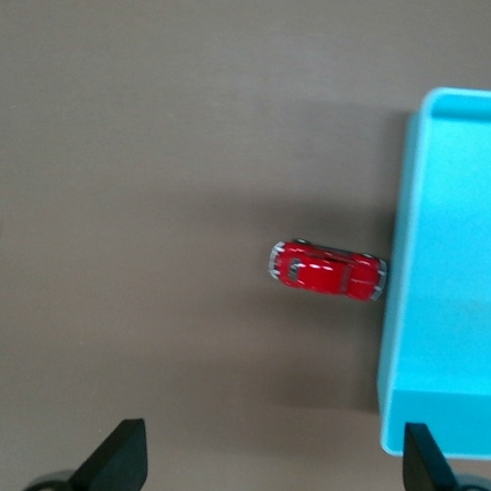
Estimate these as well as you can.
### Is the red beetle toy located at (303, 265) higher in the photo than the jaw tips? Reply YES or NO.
YES.

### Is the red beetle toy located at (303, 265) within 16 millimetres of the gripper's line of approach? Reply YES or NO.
NO.

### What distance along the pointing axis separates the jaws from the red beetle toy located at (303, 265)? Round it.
Approximately 0.27 metres.

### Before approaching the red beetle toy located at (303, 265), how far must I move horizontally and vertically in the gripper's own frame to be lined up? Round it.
Right by 0.01 metres, then up by 0.04 metres.

